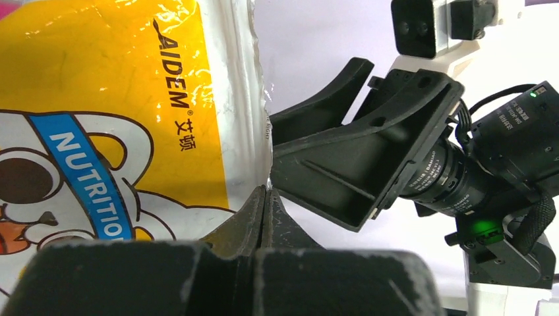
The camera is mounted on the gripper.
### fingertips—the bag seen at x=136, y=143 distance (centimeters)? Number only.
6.6

